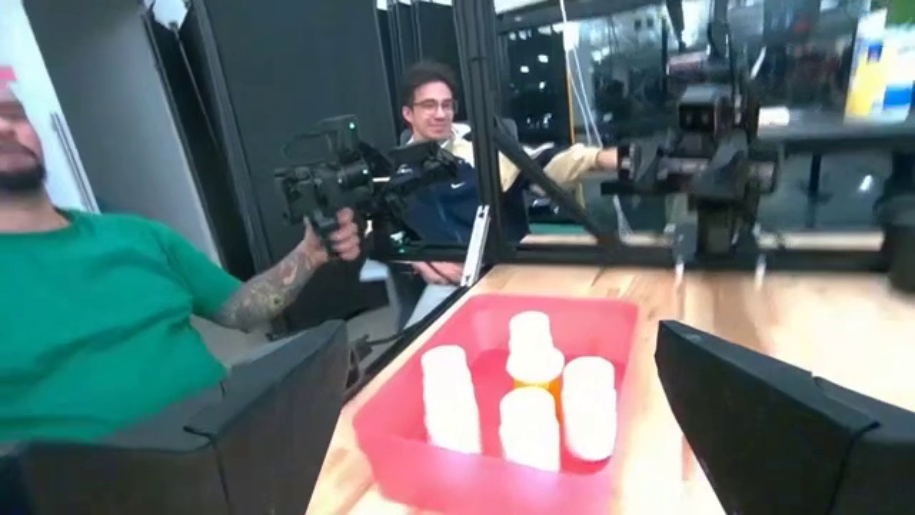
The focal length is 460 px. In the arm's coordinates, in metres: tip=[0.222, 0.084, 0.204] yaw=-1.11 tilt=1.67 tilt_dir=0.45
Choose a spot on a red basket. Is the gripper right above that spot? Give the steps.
Red basket: at (446, 481)
Spot straight below the gripper: below the image
Gap right in the image ≈ -0.046 m
Gap up in the image ≈ 0.176 m
Image right, in the arm's axes = (cos(yaw), sin(yaw)) = (cos(-1.11), sin(-1.11)) = (0.445, -0.896)
Image up, in the arm's axes = (-sin(yaw), cos(yaw)) = (0.896, 0.445)
Move = gap right × image right + gap up × image up = -0.046 × (0.445, -0.896) + 0.176 × (0.896, 0.445) = (0.137, 0.120) m
Goal = tip + move = (0.222, 0.084) + (0.137, 0.120) = (0.359, 0.204) m
Length of the move = √(0.137² + 0.120²) = 0.182 m
Lined up (within 0.02 m)? 0.182 ≥ 0.02, so no
